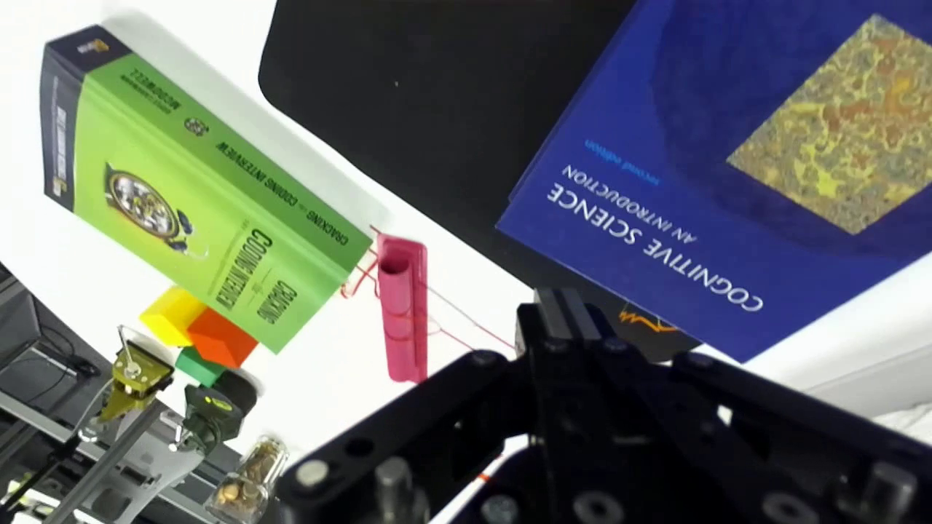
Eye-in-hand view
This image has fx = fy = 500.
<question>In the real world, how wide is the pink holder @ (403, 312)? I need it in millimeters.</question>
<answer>Approximately 41 millimeters.</answer>
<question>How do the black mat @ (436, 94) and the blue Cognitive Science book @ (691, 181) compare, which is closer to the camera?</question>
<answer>The blue Cognitive Science book.</answer>
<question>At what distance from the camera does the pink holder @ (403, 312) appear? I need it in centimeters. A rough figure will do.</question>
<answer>Approximately 42 centimeters.</answer>
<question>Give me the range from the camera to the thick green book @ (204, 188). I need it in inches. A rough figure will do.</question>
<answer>Approximately 14 inches.</answer>
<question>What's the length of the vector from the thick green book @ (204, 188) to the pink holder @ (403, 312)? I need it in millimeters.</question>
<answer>Approximately 180 millimeters.</answer>
